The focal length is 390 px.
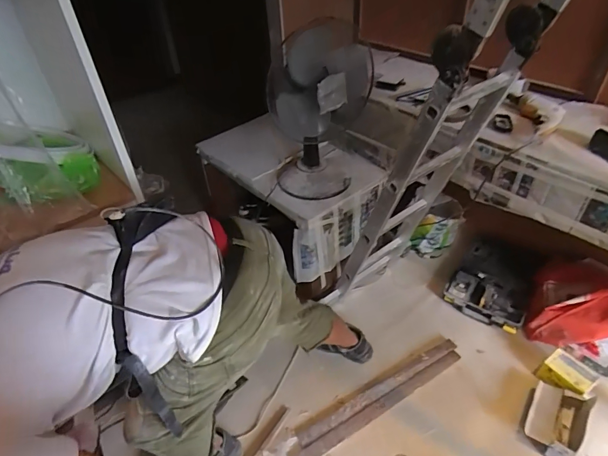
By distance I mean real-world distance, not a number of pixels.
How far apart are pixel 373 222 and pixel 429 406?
696 mm

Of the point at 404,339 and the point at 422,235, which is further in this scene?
the point at 422,235

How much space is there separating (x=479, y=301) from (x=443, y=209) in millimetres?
533

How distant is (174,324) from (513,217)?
5.647 feet

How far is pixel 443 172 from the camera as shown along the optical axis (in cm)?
136.8

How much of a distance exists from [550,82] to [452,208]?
0.74 meters

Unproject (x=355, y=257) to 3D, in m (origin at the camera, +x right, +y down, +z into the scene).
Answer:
(0.198, 0.112, 1.506)

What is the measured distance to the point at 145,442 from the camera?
2.893ft

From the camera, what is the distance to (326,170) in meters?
1.57

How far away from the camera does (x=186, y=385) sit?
764mm

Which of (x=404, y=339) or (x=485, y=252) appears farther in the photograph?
(x=485, y=252)

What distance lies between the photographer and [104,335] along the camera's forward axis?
669 millimetres

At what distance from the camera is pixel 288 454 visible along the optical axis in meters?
1.30

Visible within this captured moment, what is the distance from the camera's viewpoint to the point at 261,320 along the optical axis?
2.505 feet

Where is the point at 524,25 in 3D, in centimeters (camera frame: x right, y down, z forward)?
(54.6, -50.1, 95.9)

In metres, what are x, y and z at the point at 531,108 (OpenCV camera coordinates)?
(0.740, -0.388, 1.259)

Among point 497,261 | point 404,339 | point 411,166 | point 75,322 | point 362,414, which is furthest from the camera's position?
point 497,261

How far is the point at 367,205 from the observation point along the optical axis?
163.1 centimetres

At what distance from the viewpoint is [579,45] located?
1296 mm

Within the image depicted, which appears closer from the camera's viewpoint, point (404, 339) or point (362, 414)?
point (362, 414)

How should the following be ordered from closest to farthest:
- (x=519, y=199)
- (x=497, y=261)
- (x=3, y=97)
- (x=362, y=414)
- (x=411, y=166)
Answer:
(x=3, y=97) < (x=411, y=166) < (x=519, y=199) < (x=362, y=414) < (x=497, y=261)

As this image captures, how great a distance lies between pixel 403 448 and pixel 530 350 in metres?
0.62

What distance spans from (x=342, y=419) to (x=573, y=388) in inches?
31.34
